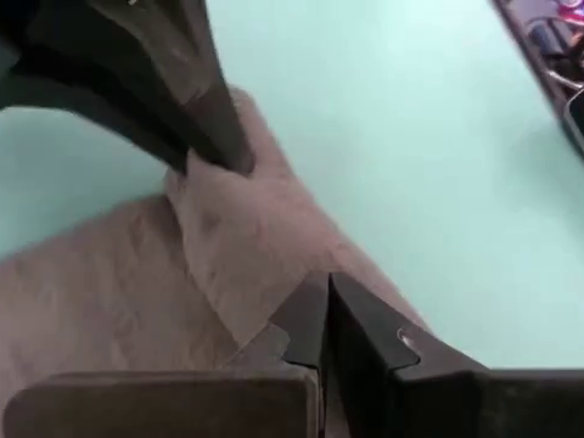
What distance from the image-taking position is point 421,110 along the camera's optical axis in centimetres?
25.2

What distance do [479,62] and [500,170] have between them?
0.346 ft

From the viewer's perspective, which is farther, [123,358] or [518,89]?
[518,89]

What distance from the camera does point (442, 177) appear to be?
0.22 meters

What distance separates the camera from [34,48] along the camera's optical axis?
117 millimetres

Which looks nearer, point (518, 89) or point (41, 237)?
point (41, 237)

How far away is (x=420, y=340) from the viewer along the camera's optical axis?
0.07 m

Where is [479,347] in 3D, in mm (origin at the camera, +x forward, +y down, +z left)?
(175, 57, -84)

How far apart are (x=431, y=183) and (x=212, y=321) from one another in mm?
141

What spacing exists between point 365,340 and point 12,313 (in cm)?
14.6

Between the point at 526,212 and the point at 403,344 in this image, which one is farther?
the point at 526,212

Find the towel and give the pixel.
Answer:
(270, 274)

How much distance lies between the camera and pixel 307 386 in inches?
1.37

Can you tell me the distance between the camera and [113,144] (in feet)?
0.66

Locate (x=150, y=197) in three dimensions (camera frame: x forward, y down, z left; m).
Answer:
(0.183, -0.010, 0.066)

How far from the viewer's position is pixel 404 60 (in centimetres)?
27.9

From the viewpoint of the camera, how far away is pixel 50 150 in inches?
7.57

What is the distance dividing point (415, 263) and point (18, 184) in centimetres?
19.1
